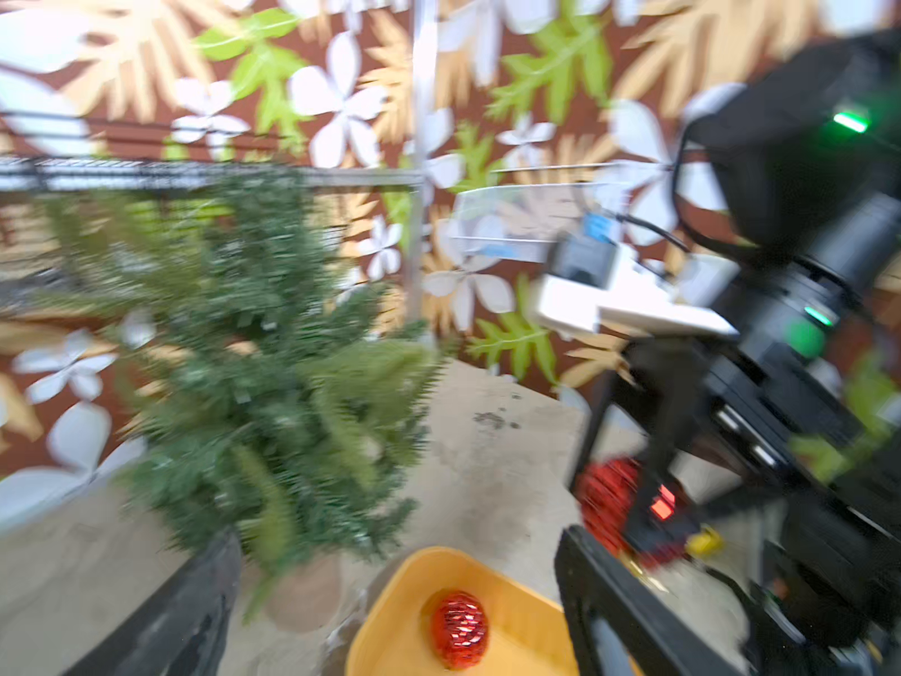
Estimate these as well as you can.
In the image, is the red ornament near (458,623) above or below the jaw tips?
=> In the image, the red ornament near (458,623) is below the jaw tips.
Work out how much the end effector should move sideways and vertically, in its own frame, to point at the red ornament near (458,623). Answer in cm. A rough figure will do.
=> Go 5 centimeters right and 28 centimeters down.
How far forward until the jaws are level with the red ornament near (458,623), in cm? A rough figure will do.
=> Roughly 13 centimeters.
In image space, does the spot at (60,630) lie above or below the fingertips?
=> In the image, the spot at (60,630) is below the fingertips.
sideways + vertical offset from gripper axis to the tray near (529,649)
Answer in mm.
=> Go 122 millimeters right and 326 millimeters down.
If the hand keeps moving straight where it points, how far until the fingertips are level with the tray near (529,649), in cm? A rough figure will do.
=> Close to 13 centimeters.
